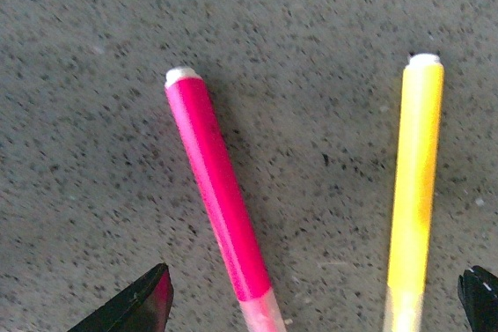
In this picture, the pink pen is left of the gripper or right? Left.
Before grasping the yellow marker, should you move the gripper right? (Y/N) Y.
5.6 centimetres forward along the gripper axis — would that still leave it short of the yellow marker? (Y/N) N.
